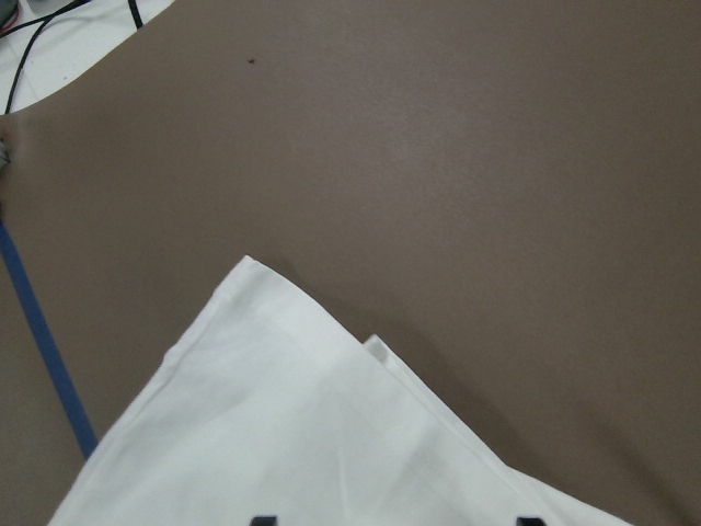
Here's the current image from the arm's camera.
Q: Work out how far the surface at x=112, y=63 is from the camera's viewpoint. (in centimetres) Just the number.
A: 33.0
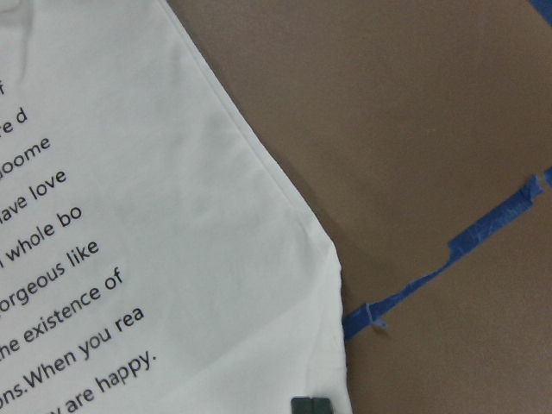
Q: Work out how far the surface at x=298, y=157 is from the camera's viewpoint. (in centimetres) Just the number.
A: 21.6
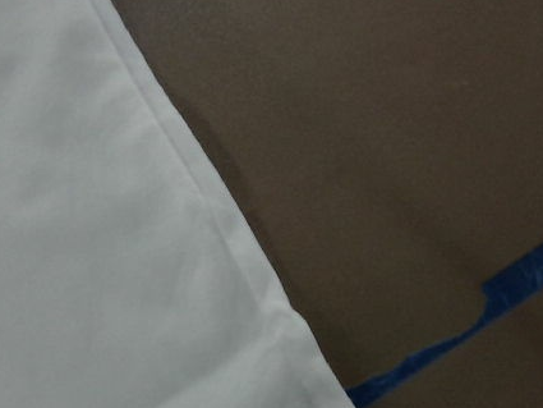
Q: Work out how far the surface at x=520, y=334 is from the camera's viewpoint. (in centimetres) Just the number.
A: 16.1
